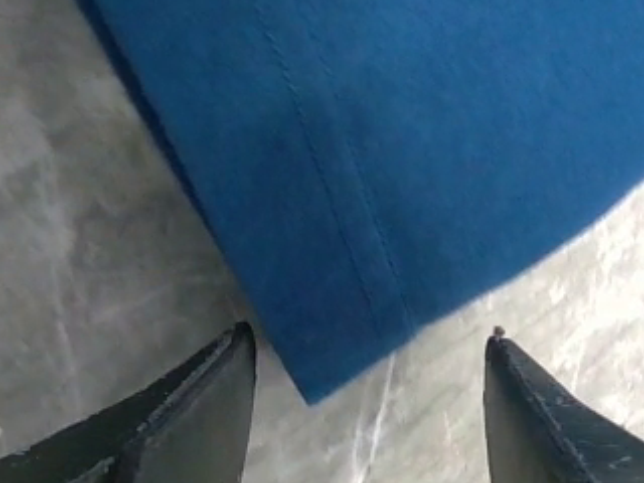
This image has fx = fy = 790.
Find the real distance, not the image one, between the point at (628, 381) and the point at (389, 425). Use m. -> Estimated: 0.088 meters.
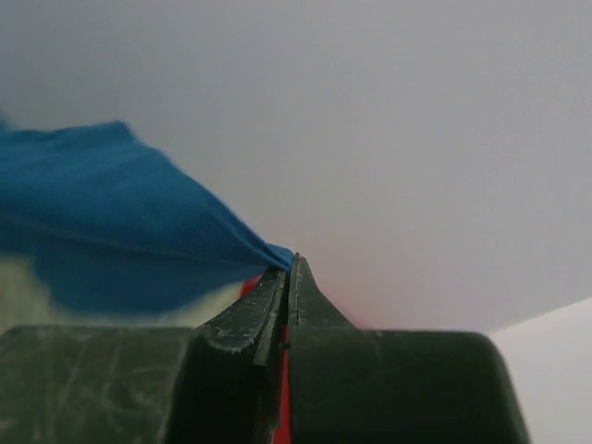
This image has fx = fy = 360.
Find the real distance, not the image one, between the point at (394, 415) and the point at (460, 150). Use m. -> Estimated: 0.340 meters.
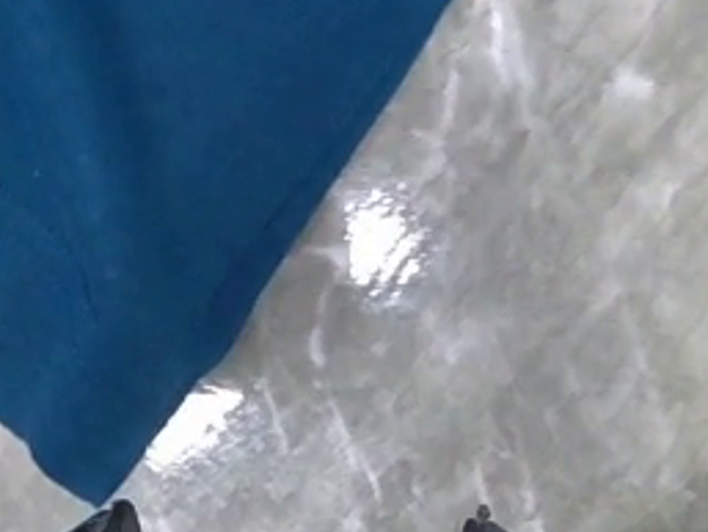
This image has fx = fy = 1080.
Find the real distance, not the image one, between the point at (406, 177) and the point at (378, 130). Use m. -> Estimated: 0.010 meters.
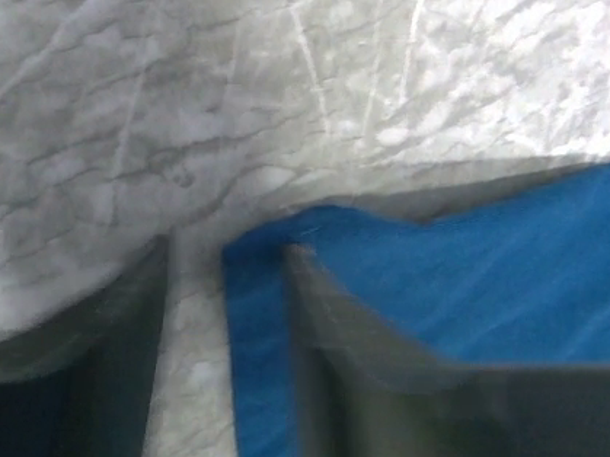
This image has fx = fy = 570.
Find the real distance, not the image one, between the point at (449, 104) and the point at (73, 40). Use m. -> Estimated: 0.105 meters.
